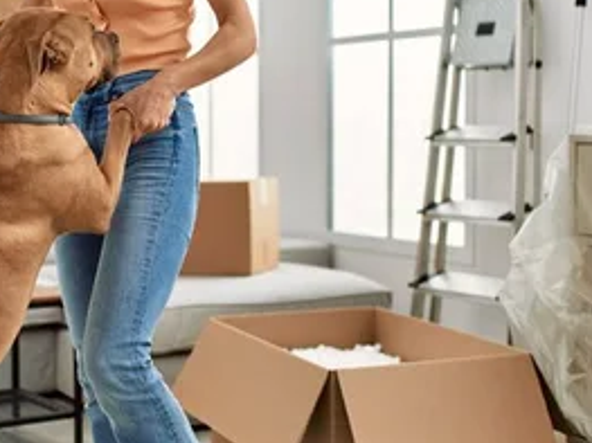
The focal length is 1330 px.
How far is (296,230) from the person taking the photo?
5016 millimetres

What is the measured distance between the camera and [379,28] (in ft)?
15.0

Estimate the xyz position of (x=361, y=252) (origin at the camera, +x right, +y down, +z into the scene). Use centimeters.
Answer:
(23, 11, 470)

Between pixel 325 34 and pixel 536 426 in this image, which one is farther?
pixel 325 34

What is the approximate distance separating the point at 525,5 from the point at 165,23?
1.90 meters

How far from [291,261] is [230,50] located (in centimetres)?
272

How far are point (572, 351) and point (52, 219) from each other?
4.82 ft

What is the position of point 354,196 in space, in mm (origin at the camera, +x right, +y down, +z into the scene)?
(208, -89, 4769)

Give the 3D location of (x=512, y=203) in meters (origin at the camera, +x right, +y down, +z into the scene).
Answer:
(0.59, -0.05, 3.70)

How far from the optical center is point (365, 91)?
4648mm

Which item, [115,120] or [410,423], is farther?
[410,423]

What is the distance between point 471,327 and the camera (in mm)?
4128

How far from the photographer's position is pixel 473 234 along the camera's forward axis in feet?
13.4

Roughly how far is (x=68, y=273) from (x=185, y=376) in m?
1.14

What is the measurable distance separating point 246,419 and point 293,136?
7.31 ft

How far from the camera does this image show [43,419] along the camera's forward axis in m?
3.48

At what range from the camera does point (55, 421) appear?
383 cm

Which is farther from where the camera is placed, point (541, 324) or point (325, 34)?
point (325, 34)

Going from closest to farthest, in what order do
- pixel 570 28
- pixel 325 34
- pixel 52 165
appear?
1. pixel 52 165
2. pixel 570 28
3. pixel 325 34

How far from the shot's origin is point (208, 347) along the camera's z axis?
3137mm

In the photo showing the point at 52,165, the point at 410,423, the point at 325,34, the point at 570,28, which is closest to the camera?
the point at 52,165

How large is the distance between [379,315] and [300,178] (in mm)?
1616

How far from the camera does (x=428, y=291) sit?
12.8ft
